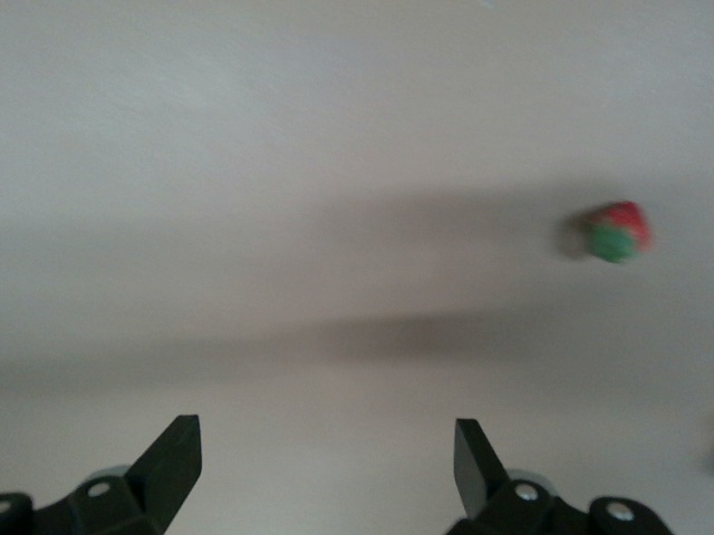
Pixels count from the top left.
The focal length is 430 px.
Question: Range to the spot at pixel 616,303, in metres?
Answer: Approx. 0.283 metres.

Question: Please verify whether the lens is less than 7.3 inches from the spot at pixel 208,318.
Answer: No.

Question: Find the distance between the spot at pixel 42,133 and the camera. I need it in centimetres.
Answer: Approx. 26.1 centimetres.

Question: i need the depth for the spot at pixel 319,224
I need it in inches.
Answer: Approx. 10.7 inches.

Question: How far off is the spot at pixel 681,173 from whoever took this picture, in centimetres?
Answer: Approx. 25.9 centimetres.

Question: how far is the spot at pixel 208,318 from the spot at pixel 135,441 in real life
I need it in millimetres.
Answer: Approx. 120 millimetres.

